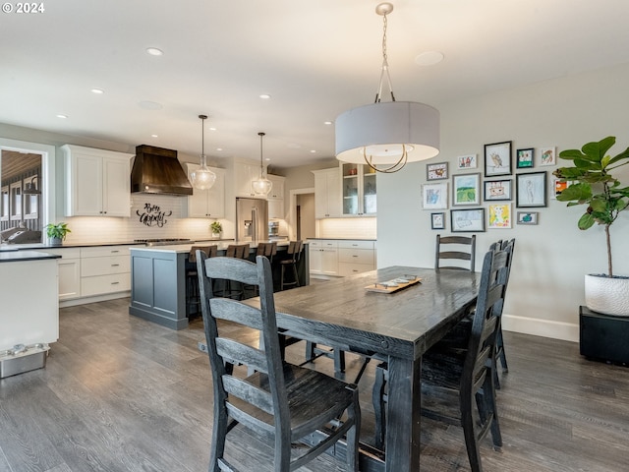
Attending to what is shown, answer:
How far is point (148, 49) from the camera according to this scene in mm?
2846

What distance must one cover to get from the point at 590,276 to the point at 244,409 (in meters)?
3.13

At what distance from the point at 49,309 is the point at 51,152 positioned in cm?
336

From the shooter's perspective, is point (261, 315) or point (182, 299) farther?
point (182, 299)

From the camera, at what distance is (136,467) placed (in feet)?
5.36

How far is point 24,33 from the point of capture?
8.52 ft

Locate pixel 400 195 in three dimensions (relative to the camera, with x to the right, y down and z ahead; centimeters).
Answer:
(111, -53, 441)

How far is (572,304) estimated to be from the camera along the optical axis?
337 cm

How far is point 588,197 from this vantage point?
2.83 m

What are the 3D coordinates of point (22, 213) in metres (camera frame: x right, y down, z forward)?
(-4.54, -0.34, 5.28)

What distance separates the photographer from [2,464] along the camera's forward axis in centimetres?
166

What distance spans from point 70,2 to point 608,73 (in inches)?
175

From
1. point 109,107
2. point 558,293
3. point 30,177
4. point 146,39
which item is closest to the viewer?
point 146,39

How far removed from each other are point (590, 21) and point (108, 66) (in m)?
3.95

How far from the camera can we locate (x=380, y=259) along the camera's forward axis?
4.55 m

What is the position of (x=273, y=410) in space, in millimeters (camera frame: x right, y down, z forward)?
(-135, 579, 1130)

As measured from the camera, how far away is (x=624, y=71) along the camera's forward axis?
3111 mm

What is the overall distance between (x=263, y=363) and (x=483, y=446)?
1395mm

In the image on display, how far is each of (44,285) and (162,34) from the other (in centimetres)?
234

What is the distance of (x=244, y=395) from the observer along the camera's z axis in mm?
1277

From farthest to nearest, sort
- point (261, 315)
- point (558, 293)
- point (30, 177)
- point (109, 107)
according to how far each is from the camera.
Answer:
point (30, 177)
point (109, 107)
point (558, 293)
point (261, 315)

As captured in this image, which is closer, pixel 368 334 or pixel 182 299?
pixel 368 334

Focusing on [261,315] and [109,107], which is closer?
[261,315]
